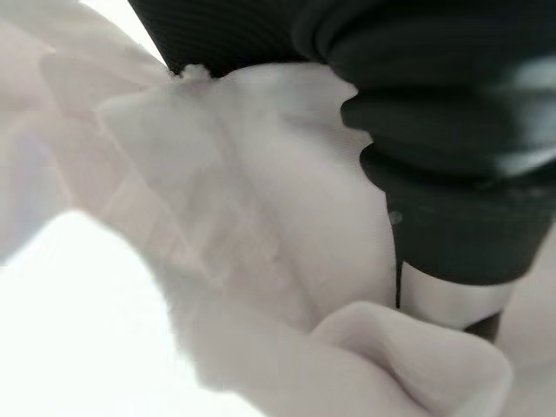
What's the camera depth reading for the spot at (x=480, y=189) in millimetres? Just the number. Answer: 63
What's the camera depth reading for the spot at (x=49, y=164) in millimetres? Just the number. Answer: 154
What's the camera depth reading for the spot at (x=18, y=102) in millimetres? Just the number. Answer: 156
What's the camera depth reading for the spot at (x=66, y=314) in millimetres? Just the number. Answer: 146
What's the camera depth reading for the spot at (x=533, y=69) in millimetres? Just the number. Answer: 47
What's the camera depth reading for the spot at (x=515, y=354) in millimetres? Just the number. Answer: 109
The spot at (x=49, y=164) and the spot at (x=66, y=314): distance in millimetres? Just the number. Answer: 85
